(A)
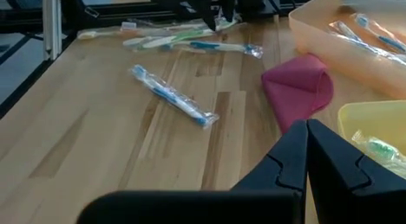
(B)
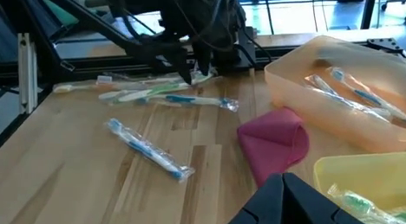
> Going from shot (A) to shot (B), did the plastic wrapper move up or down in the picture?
Down.
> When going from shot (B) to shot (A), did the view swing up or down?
Down.
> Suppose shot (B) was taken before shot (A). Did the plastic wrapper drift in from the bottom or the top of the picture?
The bottom.
